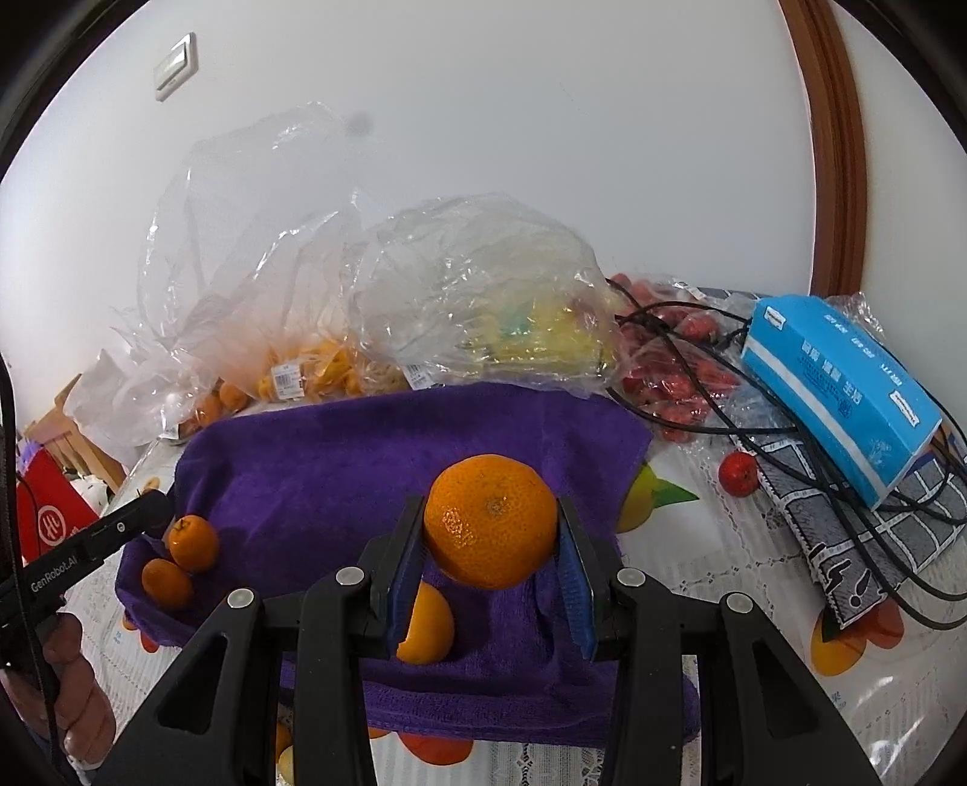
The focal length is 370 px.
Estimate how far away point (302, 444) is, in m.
0.29
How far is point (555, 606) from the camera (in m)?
0.14
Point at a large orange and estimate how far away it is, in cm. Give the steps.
Position in the image: (491, 520)
Edges: (424, 510), (556, 533)
Apparent size = sqrt((556 - 424)**2 + (533 - 510)**2) = 134 px
True size ~ 3.9 cm
Depth = focal length * true size / apparent size = 370 * 3.9 / 134 = 10.8 cm
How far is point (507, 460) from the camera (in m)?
0.12
